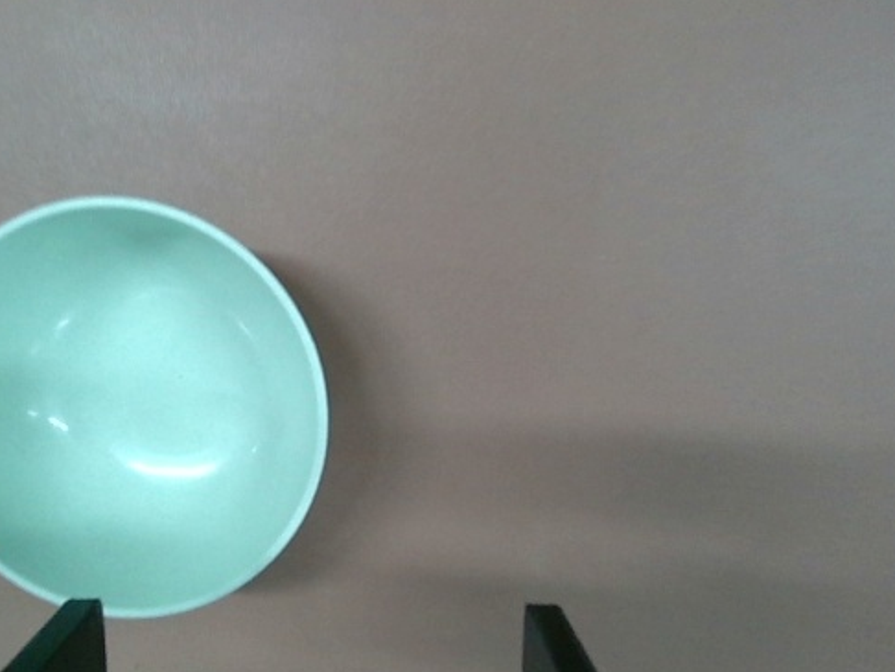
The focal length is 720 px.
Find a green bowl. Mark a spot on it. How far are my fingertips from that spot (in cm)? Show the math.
Where the fingertips would meet: pixel (320, 619), depth ≈ 16.4 cm
Green bowl: pixel (120, 405), depth ≈ 27.6 cm
Ahead = object depth - fingertip depth = 27.6 - 16.4 = 11.2 cm
Right of the fingertips ≈ -8.5 cm
Down from the fingertips ≈ -4.2 cm
Straight-line distance = √(ahead² + right² + down²) = √(11.2² + (-8.5)² + (-4.2)²) = 14.7 cm
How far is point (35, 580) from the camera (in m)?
0.236
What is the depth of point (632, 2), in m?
0.249
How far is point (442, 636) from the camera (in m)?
0.281
